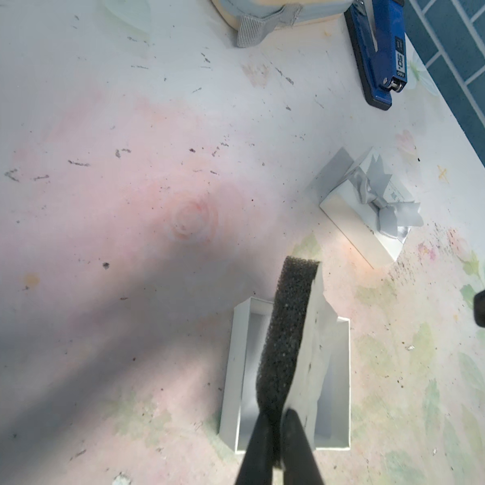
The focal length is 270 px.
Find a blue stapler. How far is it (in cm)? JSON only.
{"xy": [381, 63], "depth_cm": 29.6}
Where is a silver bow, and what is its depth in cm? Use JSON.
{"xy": [397, 214], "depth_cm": 23.7}
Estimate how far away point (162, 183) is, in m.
0.174
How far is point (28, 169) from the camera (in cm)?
14.3
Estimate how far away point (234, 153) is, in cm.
20.4
